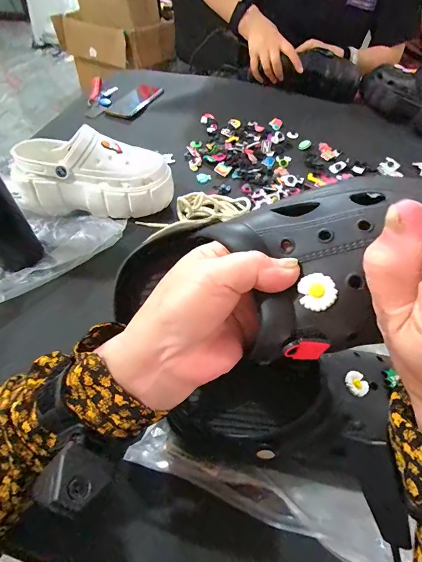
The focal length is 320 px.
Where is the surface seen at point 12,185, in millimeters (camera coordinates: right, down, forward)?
(-322, -155, 511)

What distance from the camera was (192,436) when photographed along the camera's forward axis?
31.3 centimetres

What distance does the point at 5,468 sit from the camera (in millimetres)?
232

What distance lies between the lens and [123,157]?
0.480 metres

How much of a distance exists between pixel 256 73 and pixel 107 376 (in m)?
0.761

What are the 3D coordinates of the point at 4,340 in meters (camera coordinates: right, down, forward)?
(-0.285, 0.082, 0.440)

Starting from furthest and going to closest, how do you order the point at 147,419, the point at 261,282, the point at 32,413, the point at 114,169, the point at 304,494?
1. the point at 114,169
2. the point at 304,494
3. the point at 32,413
4. the point at 147,419
5. the point at 261,282

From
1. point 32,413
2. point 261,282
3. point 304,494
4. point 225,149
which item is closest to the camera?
point 261,282

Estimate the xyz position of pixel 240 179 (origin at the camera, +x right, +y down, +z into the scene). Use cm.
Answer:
(5.6, -19.5, 60.0)

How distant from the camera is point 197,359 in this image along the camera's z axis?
0.582 feet

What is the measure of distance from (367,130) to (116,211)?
0.601 metres

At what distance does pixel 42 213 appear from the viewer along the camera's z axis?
52.6cm

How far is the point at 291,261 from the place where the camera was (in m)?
0.183

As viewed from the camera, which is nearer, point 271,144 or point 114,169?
point 114,169

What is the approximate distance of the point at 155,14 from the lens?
1.965m

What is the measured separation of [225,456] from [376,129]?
748mm

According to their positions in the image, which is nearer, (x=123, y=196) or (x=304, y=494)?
(x=304, y=494)

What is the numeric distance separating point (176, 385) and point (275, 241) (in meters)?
0.103

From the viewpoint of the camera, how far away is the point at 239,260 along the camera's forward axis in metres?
0.173

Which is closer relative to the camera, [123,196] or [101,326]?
[101,326]

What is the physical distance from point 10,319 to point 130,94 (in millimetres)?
666

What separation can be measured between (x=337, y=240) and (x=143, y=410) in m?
0.152

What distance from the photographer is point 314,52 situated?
2.255 ft
